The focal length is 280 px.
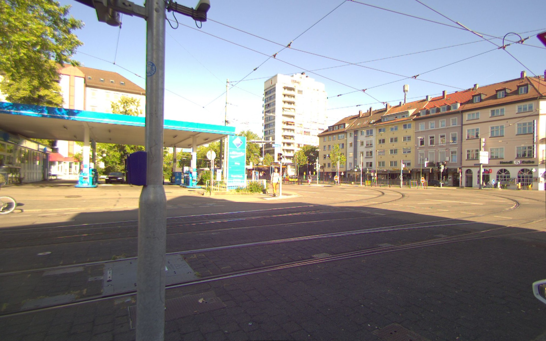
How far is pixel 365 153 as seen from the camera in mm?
74966

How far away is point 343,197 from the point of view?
1671 centimetres

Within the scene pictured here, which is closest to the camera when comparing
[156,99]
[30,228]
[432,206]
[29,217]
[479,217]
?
[156,99]

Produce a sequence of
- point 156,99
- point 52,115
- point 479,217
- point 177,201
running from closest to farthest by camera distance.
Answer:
point 156,99, point 479,217, point 177,201, point 52,115

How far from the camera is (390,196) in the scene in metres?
17.4

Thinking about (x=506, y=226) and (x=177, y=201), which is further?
(x=177, y=201)

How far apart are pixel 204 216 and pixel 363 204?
744cm

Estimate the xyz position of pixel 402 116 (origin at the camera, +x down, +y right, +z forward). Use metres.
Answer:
(-12.74, 29.92, 65.83)

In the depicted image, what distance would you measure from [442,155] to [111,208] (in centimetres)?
6244

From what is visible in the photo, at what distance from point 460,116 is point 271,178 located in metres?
52.3

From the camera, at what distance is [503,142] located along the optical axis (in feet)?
160

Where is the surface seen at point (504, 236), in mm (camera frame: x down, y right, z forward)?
(1399, 5242, 6401)

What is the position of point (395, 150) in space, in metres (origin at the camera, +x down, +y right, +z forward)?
(-5.22, 28.94, 67.52)

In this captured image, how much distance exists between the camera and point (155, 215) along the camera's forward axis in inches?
340

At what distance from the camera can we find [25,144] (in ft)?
90.5

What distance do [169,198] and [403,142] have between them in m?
62.5

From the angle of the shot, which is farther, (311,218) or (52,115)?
(52,115)

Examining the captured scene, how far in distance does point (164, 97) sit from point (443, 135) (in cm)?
6662

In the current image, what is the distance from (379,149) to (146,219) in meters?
70.7

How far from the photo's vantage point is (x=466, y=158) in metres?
53.9

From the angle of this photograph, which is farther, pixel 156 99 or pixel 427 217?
pixel 427 217

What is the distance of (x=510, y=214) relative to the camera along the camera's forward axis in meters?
9.94

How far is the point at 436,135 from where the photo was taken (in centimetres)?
5892
